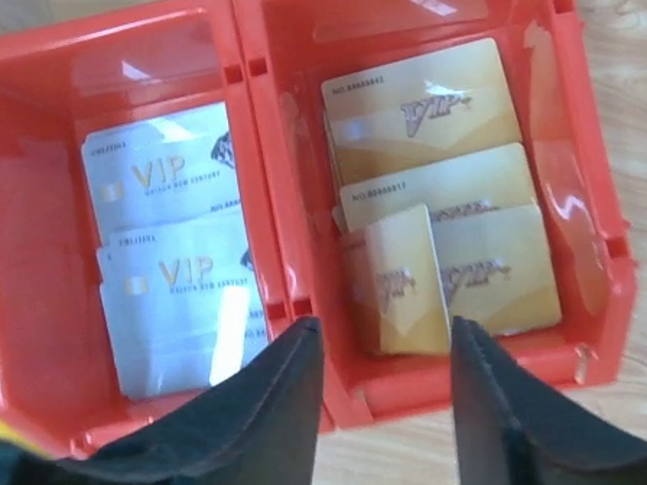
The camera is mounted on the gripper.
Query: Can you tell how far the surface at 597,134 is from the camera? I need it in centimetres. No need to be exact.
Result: 21 centimetres
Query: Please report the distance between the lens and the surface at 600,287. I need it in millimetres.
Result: 219 millimetres
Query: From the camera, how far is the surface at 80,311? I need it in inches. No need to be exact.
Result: 12 inches
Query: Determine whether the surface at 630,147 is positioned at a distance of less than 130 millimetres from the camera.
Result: No
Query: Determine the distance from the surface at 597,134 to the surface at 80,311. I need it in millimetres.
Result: 236 millimetres
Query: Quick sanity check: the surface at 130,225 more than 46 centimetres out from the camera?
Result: No
